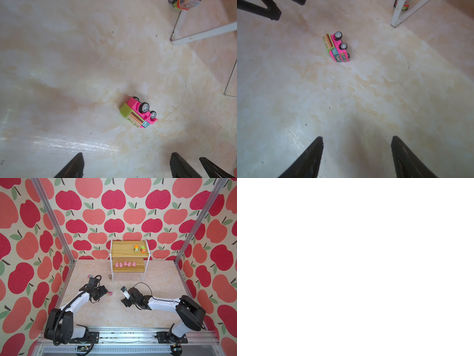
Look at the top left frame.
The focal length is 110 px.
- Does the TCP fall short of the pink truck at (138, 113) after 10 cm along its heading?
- no
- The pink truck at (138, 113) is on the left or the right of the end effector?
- The pink truck at (138, 113)? right.
